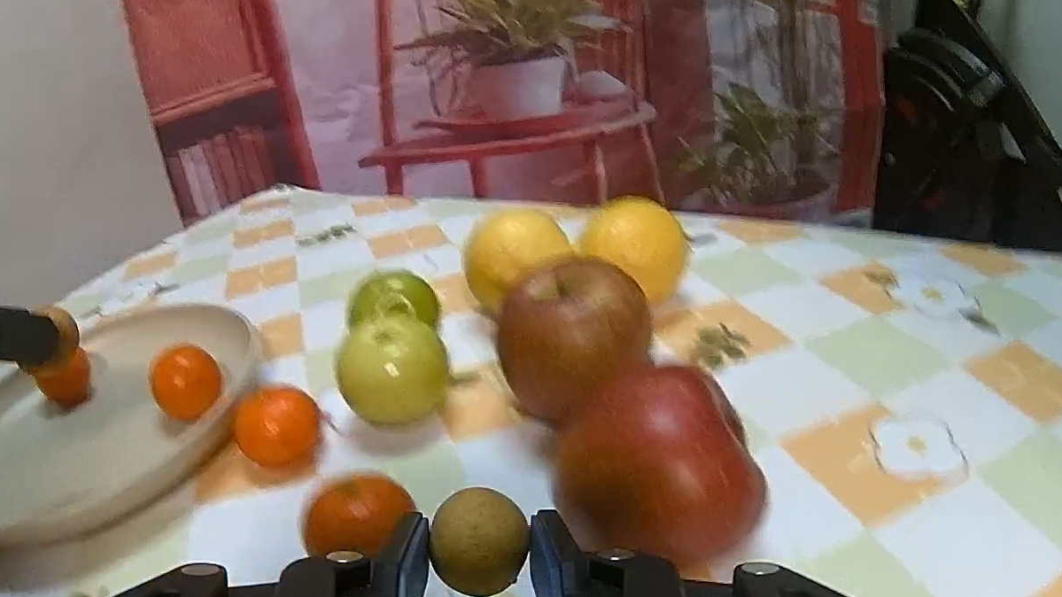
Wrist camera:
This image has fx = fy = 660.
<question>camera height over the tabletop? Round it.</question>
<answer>It's 6 inches up.</answer>
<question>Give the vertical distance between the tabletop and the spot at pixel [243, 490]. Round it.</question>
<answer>Its height is 0 inches.</answer>
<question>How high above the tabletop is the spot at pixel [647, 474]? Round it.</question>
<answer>Its height is 2 inches.</answer>
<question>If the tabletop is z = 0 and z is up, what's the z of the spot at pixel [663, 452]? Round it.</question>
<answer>Its height is 2 inches.</answer>
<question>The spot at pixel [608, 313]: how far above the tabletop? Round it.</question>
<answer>Its height is 2 inches.</answer>
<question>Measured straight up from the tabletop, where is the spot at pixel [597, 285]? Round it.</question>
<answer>It's 2 inches up.</answer>
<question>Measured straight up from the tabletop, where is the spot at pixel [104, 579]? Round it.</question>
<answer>Its height is 0 inches.</answer>
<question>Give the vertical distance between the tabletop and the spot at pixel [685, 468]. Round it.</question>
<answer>Its height is 2 inches.</answer>
